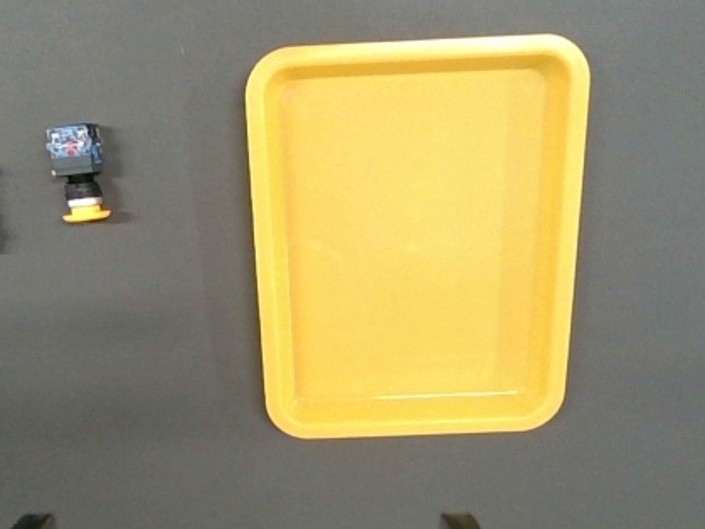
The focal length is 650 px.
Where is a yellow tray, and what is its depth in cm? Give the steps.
Position in the image: (418, 238)
Edge pixels: (416, 41), (430, 433)
Size in pixels = √((430 - 416)² + (433 - 41)²) = 392 px
Real size ≈ 33.3 cm
Distance from the camera = focal length · real size / size in pixels = 650 · 33.3 / 392 = 55.2 cm
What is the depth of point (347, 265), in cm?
57.0
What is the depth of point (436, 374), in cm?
60.0
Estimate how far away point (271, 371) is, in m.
0.576
